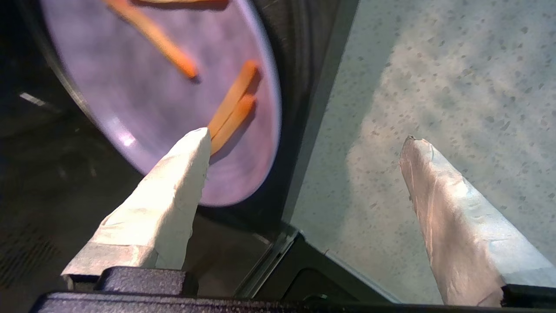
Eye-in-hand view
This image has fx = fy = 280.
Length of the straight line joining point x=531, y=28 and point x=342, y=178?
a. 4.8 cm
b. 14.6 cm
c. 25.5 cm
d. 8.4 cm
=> b.
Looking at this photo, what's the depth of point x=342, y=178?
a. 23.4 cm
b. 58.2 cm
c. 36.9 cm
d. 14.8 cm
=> a.
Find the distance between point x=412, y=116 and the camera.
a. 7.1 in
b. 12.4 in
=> a.
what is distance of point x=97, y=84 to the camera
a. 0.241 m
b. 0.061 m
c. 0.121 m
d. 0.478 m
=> a.
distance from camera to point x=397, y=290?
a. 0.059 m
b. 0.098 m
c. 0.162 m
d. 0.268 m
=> d.
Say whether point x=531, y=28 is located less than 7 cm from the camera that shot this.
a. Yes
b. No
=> b.
